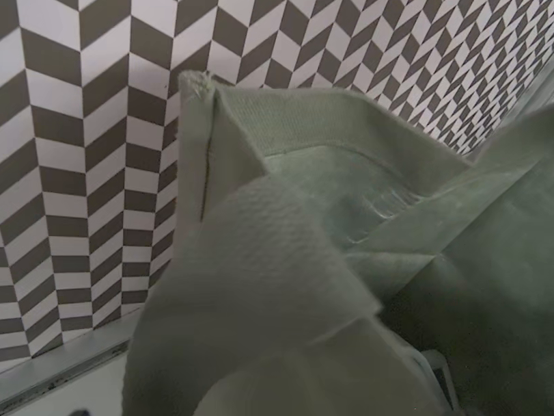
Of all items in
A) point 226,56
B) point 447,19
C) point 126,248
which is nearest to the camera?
point 226,56

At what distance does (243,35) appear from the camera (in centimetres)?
27.5

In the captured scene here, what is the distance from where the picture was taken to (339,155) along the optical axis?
24.6cm

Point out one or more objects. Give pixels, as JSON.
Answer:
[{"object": "strap handle", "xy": [269, 263]}]

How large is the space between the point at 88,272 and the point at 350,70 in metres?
0.261

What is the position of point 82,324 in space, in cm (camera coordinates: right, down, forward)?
(-17.0, 9.4, 40.2)

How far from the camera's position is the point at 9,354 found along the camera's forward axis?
0.365 meters

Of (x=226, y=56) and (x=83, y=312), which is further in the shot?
(x=83, y=312)

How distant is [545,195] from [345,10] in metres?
0.168

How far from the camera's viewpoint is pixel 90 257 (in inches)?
13.42

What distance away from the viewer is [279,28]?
0.950ft

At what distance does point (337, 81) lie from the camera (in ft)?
1.249

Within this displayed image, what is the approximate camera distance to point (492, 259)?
30.7 centimetres

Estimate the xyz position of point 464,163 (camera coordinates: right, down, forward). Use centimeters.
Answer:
(10.3, -2.4, 26.3)

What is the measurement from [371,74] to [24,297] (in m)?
0.327

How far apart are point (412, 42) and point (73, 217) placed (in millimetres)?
317

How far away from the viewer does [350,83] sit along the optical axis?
397 millimetres
